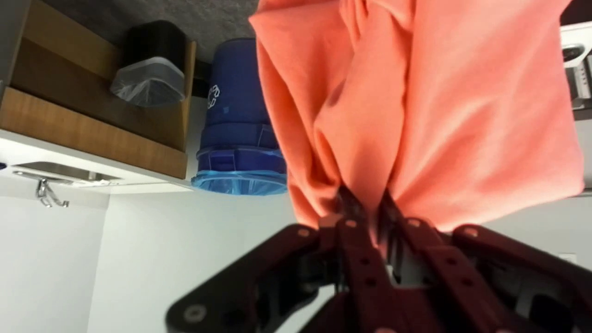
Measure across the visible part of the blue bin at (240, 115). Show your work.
Actual span ≈ 100.7 cm
Opposite edges: (238, 38), (238, 194)
Apparent span = 194 - 38 = 156 px
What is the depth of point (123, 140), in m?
1.600
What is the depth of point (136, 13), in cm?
193.0
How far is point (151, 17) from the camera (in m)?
1.965
